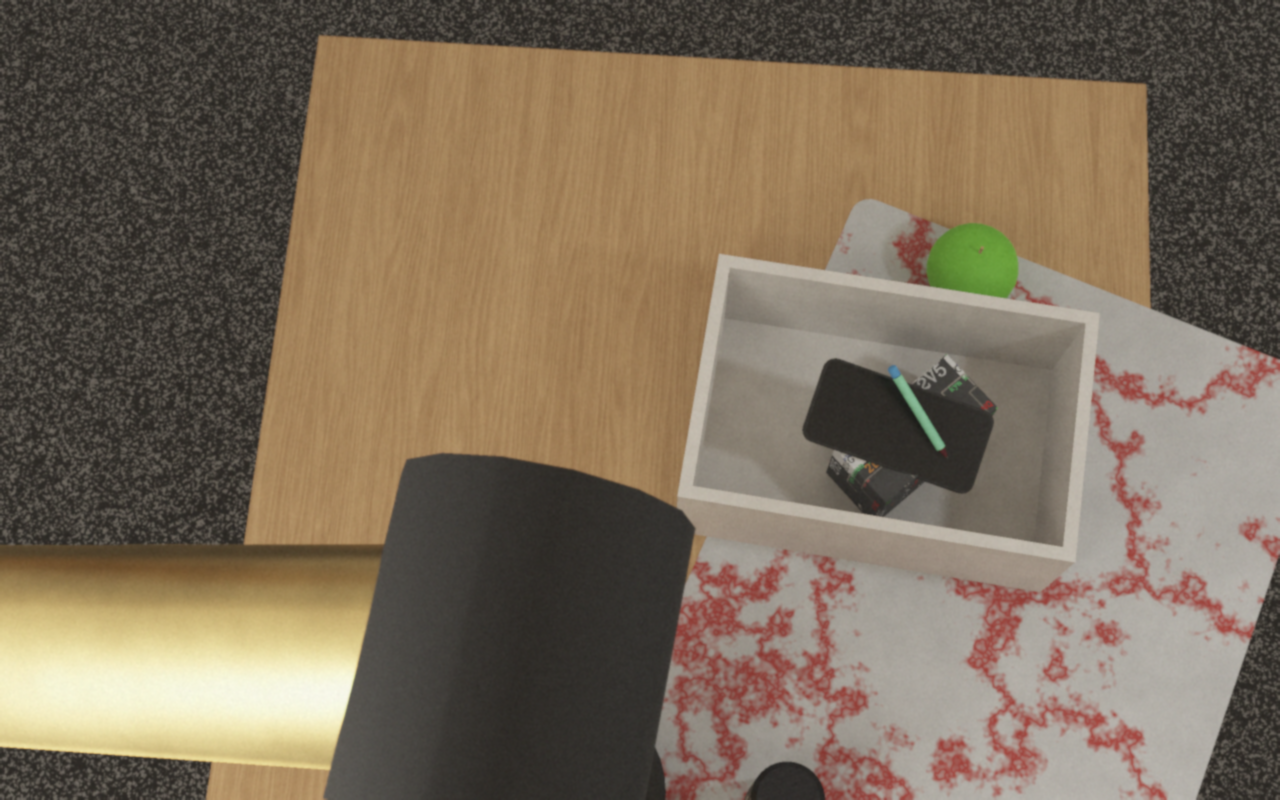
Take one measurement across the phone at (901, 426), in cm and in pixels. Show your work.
Real span ≈ 14.2 cm
Opposite edges: (813, 396), (983, 455)
Apparent span = √((983 - 813)² + (455 - 396)²) = 180 px
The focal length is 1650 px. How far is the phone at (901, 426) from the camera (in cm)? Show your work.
Depth = focal length × real span / apparent span = 1650 × 14.2 / 180 = 130.2 cm
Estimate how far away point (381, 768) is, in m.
0.532
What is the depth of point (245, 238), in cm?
221.3
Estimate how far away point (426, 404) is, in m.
1.397
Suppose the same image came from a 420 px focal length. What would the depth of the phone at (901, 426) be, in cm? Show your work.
Depth = focal length × real span / apparent span = 420 × 14.2 / 180 = 33.1 cm
